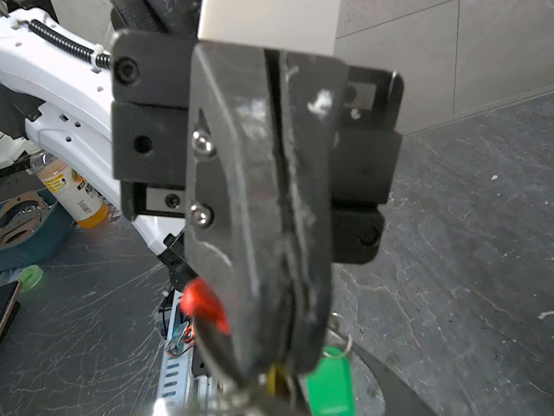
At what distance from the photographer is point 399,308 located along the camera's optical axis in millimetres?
431

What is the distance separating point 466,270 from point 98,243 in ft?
2.068

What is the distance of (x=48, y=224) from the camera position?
66.1 centimetres

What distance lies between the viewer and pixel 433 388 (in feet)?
1.206

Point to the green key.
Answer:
(330, 389)

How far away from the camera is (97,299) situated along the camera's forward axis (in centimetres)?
57.4

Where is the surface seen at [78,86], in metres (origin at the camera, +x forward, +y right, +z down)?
(0.258, -0.157, -0.090)

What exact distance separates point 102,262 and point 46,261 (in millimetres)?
142

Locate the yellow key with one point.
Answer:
[277, 379]

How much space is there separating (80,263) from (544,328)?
0.703 m

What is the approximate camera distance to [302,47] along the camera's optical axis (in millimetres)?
104

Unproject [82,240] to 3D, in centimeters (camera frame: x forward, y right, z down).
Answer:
(69.2, -39.5, 5.9)

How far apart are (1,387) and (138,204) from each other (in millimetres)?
571

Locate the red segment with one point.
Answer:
[206,307]

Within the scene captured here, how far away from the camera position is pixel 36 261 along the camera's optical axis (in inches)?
26.46

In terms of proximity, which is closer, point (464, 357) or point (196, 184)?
point (196, 184)

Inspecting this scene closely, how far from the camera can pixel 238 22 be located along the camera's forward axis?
101mm

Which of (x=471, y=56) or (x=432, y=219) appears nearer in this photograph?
(x=432, y=219)

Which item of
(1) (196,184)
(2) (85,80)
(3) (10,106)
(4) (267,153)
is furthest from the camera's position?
(3) (10,106)

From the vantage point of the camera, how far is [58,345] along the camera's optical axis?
532mm
